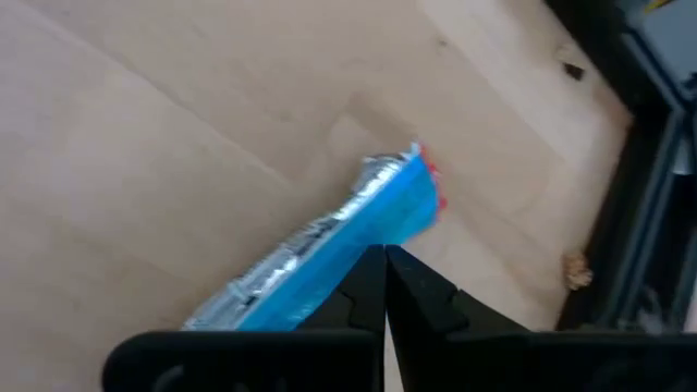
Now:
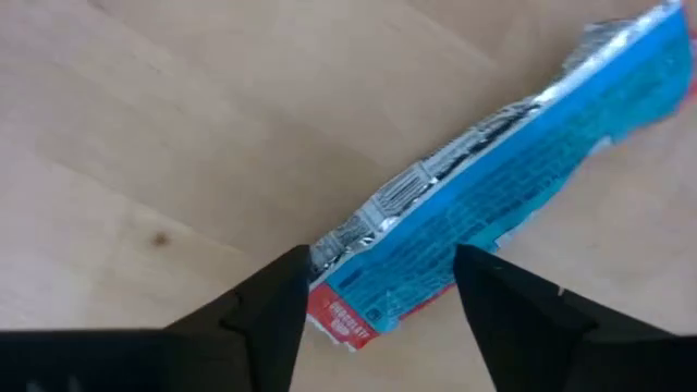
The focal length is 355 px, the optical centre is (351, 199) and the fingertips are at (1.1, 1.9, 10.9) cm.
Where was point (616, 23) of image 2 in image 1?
[383, 159]
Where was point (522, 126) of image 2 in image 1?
[326, 241]
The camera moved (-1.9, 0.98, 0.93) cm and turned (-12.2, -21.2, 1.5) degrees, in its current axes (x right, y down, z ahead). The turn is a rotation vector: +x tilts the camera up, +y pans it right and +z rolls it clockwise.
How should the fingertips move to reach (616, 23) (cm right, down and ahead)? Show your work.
Same point in image 1: (383, 159)
Lens distortion: small
Without the rotation = (383, 159) rotated by (12.2, 21.2, -1.5) degrees = (531, 66)
Shift in x = 531 - 616 = -85 px
Pixels from centre = 531 - 351 = 180 px
Depth = (focal length * move right - pixels from centre * move ahead) / shift = (355 * (-1.9) - 180 * 0.93) / (-85) = (-674.5 - 167.4) / (-85) = -841.9 / (-85) = 9.9 cm
Right of the camera ~ 7.5 cm
Down from the camera ~ -5.0 cm
Offset = (right, down, depth) - fingertips = (7.5, -5.0, 9.9) - (1.1, 1.9, 10.9) = (6.4, -6.9, -1.0) cm
If I closed now, would that point be between the fingertips? no
